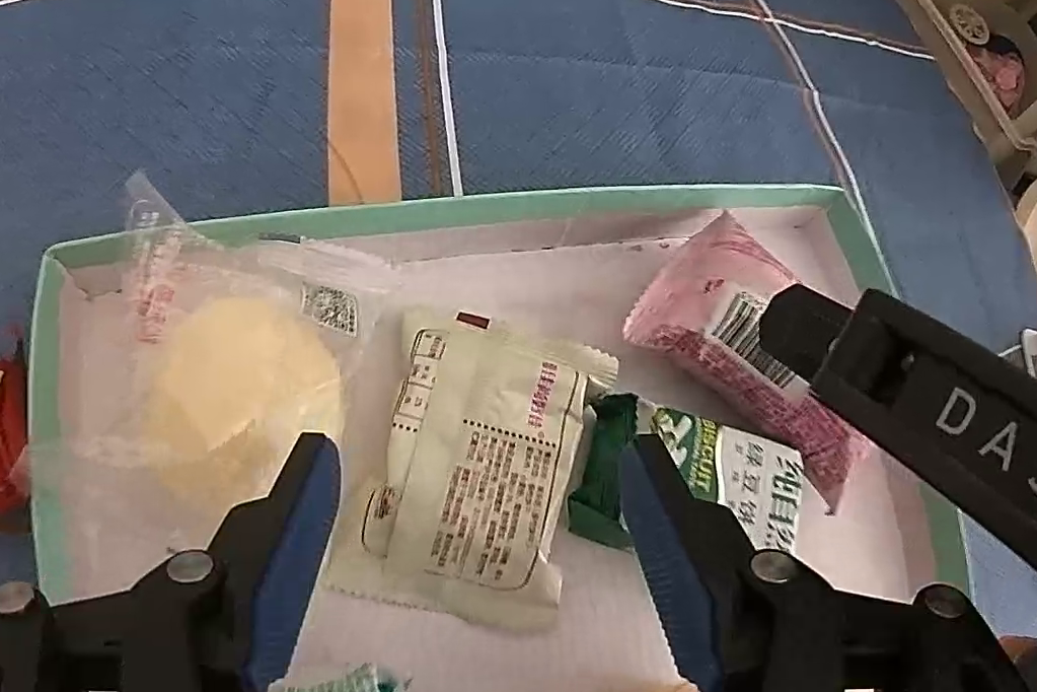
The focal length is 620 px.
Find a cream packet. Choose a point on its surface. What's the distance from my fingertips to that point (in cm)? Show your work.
Where the fingertips would meet: at (473, 449), depth: about 13.1 cm
Cream packet: at (453, 532), depth: about 15.5 cm
Forward = object depth - fingertip depth = 15.5 - 13.1 = 2.4 cm
Right of the fingertips: about -0.5 cm
Down from the fingertips: about 2.9 cm
Distance = sqrt(forward^2 + right^2 + down^2) = sqrt(2.4^2 + (-0.5)^2 + 2.9^2) = 3.8 cm
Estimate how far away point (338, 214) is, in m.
0.175
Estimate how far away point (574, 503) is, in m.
0.167
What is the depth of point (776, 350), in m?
0.138
